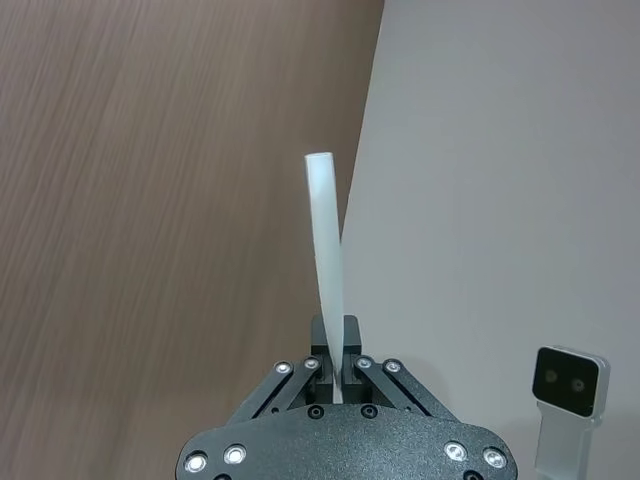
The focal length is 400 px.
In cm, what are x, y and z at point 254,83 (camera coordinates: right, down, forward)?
(-8.5, -20.7, 50.5)

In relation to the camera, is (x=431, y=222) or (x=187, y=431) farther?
(x=431, y=222)

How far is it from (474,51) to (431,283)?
1.561 ft

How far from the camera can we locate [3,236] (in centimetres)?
27.0

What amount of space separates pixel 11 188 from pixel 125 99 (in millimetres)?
120

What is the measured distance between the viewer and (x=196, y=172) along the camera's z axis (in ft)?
1.41

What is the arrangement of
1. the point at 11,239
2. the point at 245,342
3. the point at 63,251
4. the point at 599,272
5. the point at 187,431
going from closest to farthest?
the point at 11,239 → the point at 63,251 → the point at 187,431 → the point at 245,342 → the point at 599,272

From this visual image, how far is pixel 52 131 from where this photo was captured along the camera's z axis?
0.29 meters

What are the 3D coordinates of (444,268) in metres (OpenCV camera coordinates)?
(0.232, 0.045, 0.741)

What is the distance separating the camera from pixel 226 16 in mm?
442

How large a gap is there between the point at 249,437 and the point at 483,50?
0.88m

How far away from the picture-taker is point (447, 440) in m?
0.09

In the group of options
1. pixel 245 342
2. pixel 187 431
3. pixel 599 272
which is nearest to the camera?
pixel 187 431

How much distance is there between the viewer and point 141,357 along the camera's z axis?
1.285 feet

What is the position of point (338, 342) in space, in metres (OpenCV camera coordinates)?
(0.006, 0.034, 0.139)

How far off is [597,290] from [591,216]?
0.12 meters

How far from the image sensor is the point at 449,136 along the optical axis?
783mm

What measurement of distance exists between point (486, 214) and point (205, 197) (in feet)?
1.69

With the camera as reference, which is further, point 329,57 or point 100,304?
point 329,57

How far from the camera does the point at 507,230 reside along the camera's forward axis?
2.298 ft

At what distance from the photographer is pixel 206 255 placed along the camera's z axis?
46.1cm

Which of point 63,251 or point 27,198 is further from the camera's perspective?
point 63,251

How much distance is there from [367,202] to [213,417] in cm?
51.2
